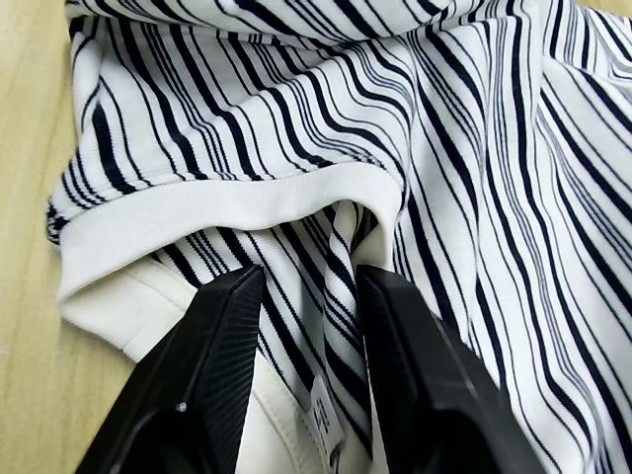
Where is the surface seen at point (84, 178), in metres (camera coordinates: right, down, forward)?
(-0.077, -0.025, 0.099)

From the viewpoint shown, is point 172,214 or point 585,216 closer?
point 172,214

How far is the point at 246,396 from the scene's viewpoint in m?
0.082

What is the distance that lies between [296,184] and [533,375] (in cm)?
11.0

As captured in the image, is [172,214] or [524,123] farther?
[524,123]

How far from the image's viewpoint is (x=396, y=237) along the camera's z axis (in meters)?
0.106

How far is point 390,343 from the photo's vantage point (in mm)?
65

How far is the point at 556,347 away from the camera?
0.115 metres

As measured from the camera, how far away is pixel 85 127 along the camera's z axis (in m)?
0.106

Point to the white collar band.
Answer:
[248, 202]

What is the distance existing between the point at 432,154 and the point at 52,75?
0.145m

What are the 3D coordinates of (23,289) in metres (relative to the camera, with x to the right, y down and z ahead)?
(-0.095, 0.012, 0.097)

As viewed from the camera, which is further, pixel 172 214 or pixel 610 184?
pixel 610 184

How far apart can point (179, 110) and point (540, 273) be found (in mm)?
155

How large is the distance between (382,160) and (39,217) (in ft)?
0.381

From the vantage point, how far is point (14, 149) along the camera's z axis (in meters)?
0.103

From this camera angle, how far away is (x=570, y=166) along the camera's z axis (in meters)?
0.138

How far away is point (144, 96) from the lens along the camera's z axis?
4.43 inches
